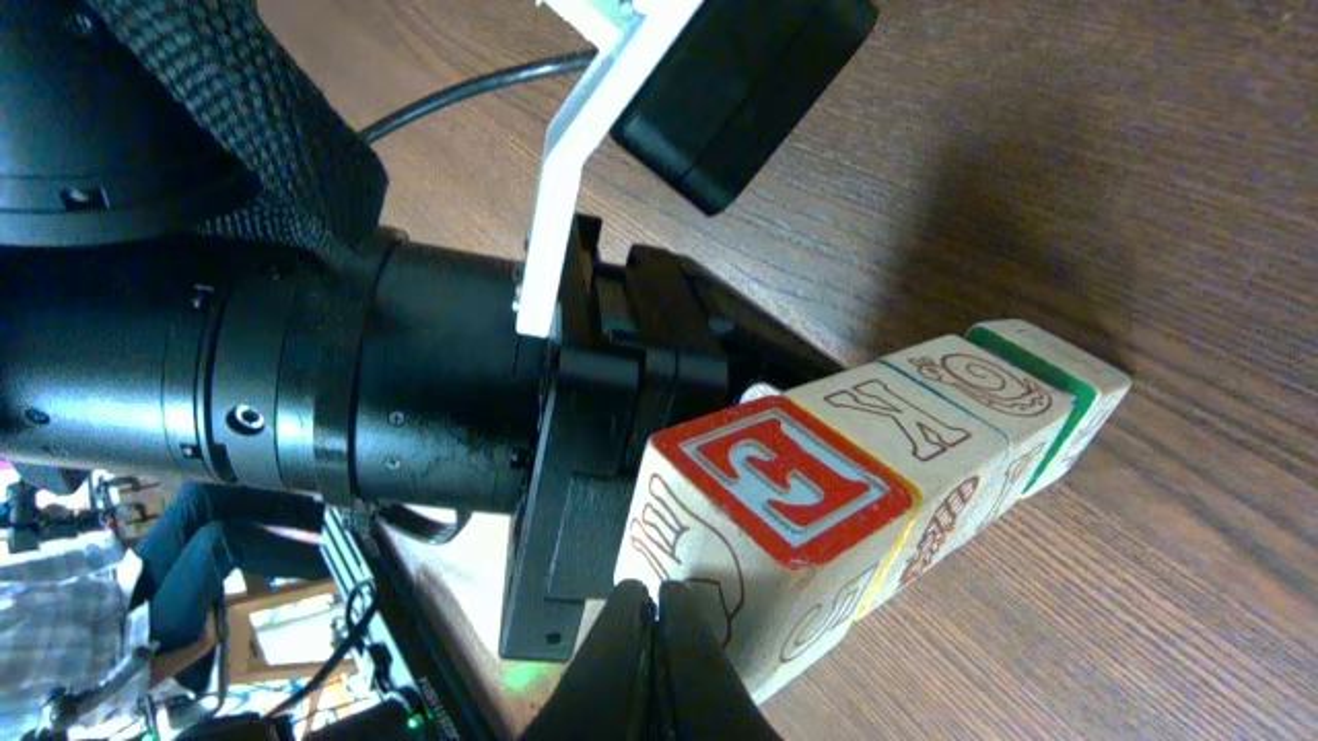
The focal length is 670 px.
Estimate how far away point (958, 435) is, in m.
0.114
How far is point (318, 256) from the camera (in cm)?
12.4
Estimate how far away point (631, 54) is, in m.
0.097
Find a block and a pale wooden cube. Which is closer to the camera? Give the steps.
Block: pixel (771, 513), depth ≈ 8.7 cm
Pale wooden cube: pixel (944, 451), depth ≈ 10.8 cm
Compare the depths: 8.7 < 10.8
Closer to the camera: block
